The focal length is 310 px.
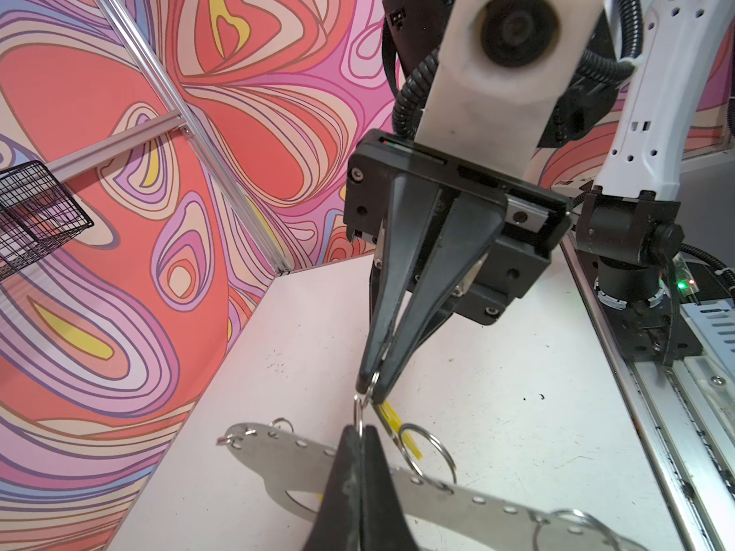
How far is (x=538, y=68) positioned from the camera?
0.291 ft

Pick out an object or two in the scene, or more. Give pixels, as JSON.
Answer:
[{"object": "wire ring", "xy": [358, 410]}, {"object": "yellow tag", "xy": [391, 416]}]

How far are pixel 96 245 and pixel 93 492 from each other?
0.394 meters

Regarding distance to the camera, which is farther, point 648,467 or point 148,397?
point 148,397

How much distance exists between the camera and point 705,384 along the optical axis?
32.5 cm

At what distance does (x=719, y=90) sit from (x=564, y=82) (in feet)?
2.399

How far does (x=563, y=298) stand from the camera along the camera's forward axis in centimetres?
46.6

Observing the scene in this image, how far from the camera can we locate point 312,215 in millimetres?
848

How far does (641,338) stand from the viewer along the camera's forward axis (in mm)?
375

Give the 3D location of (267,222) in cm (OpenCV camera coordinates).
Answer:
(-29.6, -14.8, 89.9)

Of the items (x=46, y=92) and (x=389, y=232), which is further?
(x=46, y=92)

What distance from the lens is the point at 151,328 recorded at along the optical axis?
24.48 inches

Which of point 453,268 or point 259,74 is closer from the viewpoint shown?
point 453,268

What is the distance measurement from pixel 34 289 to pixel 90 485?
0.311 meters

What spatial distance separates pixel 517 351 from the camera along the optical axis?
0.435m

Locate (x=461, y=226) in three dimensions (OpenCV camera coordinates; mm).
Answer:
(36, -18, 120)

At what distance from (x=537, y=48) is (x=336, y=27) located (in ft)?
2.050

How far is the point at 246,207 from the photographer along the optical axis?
0.866m
